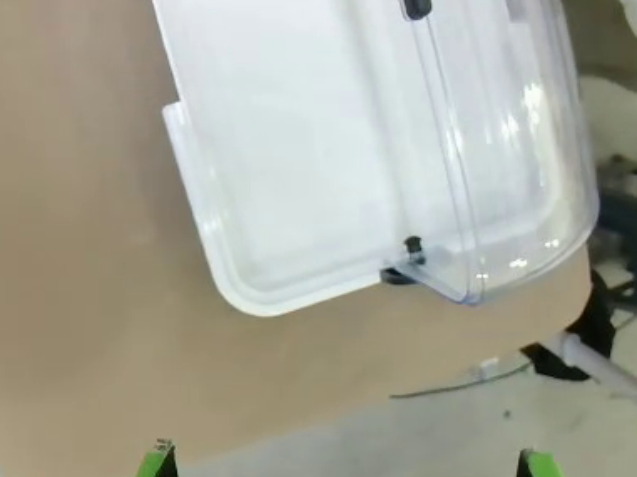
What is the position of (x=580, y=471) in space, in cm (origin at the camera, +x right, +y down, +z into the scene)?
(88.4, 76.1, 179.1)

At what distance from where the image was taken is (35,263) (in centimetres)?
45.4

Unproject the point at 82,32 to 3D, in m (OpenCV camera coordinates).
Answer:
(-0.182, -0.163, 0.430)

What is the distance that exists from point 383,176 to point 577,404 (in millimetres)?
1560

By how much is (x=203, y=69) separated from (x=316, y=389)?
0.939 ft

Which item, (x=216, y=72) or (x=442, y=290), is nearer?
(x=442, y=290)

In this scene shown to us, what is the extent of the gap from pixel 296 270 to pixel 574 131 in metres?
0.241

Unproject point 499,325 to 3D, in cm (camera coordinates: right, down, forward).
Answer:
(17.0, 8.0, 54.8)

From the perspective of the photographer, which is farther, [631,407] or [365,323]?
[631,407]

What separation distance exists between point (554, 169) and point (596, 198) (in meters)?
0.059

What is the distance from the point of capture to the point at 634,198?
51.31 inches

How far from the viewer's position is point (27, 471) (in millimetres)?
481

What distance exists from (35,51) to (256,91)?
0.587 feet

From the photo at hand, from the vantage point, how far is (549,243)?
1.137 feet

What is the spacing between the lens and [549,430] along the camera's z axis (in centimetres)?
172.6

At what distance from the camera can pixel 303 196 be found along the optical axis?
481 mm

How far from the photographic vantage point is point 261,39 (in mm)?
455

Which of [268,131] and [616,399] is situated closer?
[268,131]

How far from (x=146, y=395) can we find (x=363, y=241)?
0.226 m

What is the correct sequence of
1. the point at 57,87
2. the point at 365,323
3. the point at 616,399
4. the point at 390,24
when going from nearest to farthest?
the point at 57,87, the point at 390,24, the point at 365,323, the point at 616,399

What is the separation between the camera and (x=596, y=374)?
99.4 centimetres

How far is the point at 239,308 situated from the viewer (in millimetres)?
468

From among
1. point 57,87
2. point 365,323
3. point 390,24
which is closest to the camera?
point 57,87
